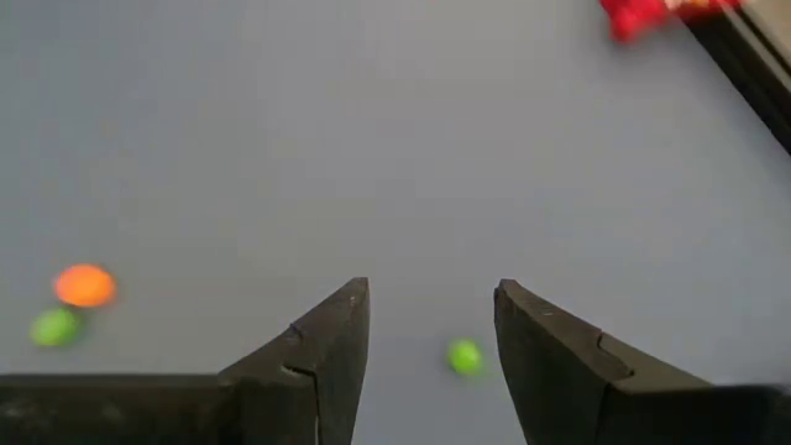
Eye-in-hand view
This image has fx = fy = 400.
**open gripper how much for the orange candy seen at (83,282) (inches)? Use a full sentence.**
A gripper closing on the orange candy seen at (83,282) needs an opening of about 0.6 in.

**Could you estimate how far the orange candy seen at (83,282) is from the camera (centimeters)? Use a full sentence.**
Measured from the camera, the orange candy seen at (83,282) is 15.4 cm away.

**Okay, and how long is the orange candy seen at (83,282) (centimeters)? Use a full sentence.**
The estimated length of the orange candy seen at (83,282) is 2.4 cm.

